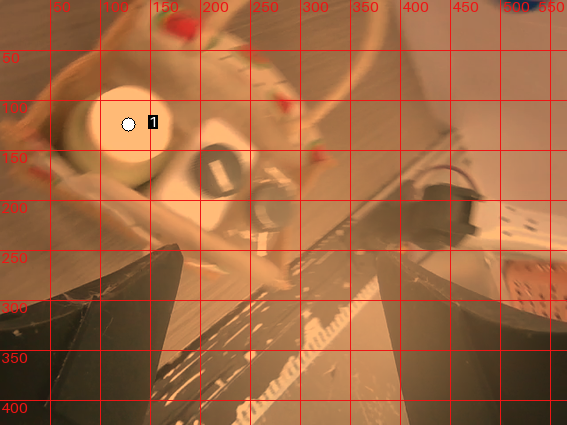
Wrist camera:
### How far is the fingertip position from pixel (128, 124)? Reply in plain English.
Measured at the fingertips, my distance to pixel (128, 124) is 13.6 cm.

